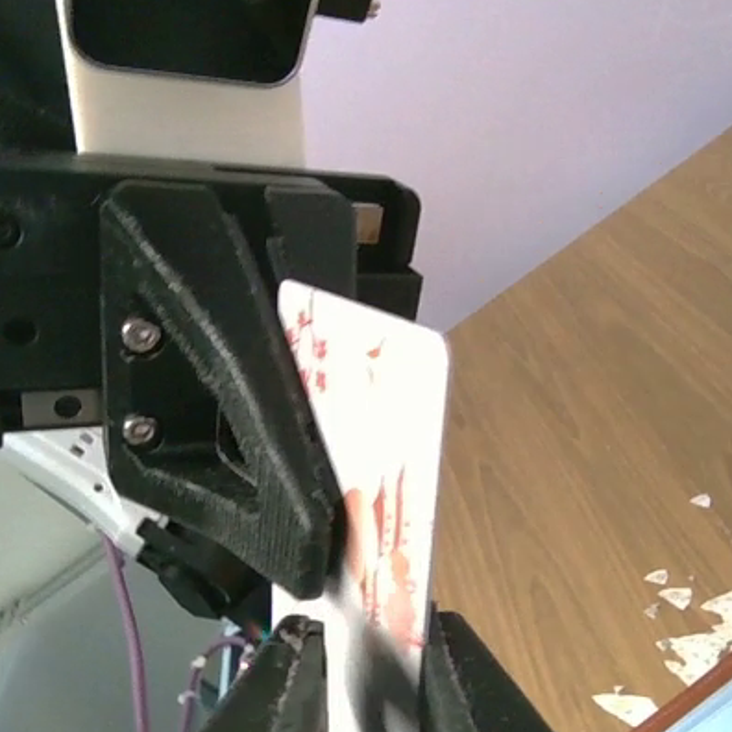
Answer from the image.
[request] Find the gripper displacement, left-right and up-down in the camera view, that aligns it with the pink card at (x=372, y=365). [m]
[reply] Left by 0.000 m, up by 0.037 m.
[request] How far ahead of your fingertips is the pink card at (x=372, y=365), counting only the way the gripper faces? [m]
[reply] 0.010 m.
